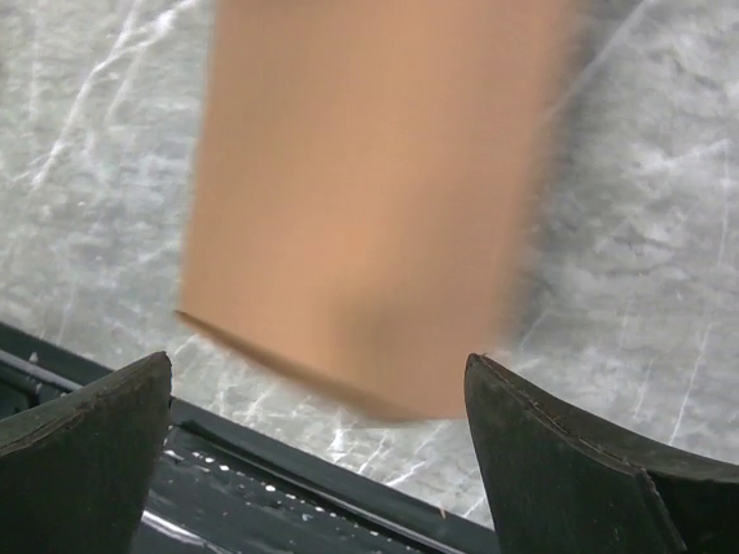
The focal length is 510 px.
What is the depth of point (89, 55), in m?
0.38
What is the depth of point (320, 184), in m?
0.33
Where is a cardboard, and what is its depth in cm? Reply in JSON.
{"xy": [369, 158], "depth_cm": 31.4}
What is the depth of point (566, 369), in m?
0.31
